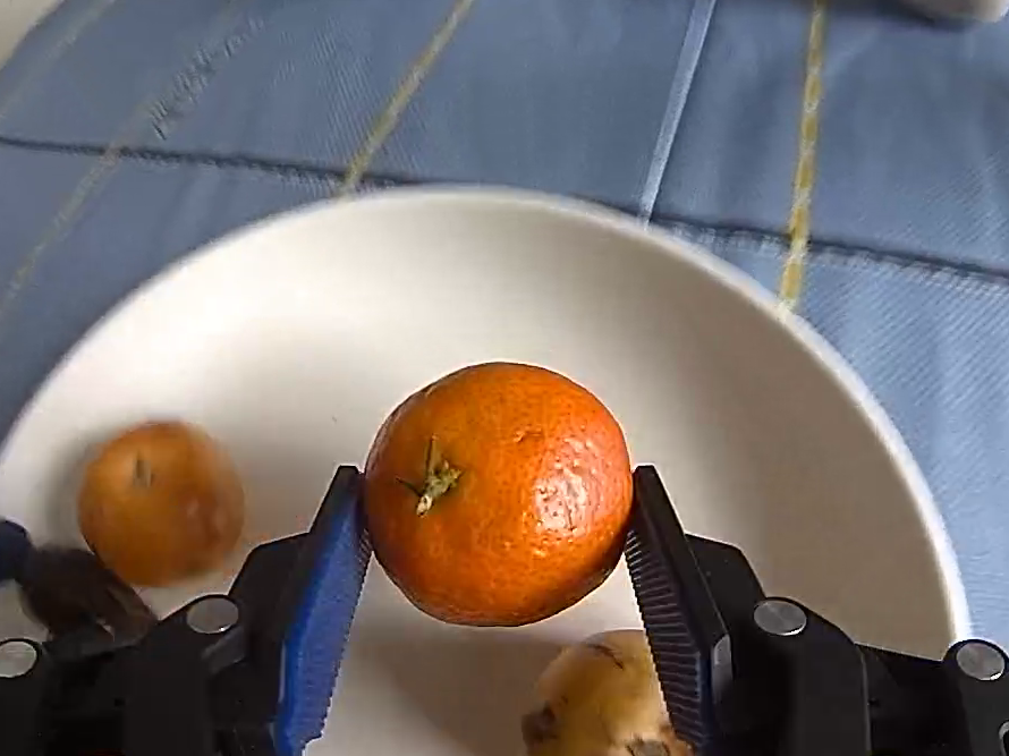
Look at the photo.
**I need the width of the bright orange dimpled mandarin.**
1.7 inches.

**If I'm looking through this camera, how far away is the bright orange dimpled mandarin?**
3.9 inches.

